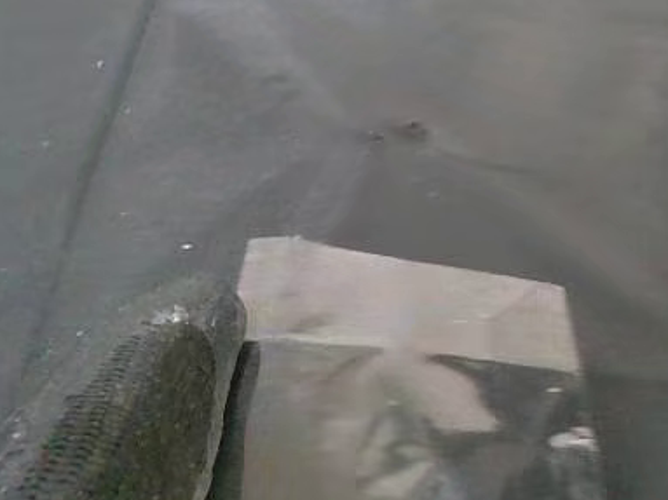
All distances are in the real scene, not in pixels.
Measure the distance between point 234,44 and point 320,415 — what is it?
3.95 inches

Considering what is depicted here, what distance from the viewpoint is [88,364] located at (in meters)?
0.075

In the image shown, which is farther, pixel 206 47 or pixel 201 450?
pixel 206 47

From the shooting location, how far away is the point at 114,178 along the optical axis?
0.478 feet

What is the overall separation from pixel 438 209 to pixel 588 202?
0.032 m

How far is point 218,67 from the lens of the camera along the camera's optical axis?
0.165 meters

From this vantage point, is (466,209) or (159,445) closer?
(159,445)

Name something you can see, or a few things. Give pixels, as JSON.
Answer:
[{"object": "clear plastic bag", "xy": [393, 319]}]

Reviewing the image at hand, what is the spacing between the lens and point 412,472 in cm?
10.0

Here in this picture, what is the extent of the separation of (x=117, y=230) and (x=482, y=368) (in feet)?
0.239

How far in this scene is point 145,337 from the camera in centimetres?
8.0

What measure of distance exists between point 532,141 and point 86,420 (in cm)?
11.3

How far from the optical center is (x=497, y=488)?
0.097m

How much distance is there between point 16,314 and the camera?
0.127m

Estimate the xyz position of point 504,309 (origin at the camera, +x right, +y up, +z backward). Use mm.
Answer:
(30, -10, -123)

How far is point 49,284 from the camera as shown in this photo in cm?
13.1

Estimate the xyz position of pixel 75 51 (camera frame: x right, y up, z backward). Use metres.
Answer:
(-0.060, 0.047, -0.170)
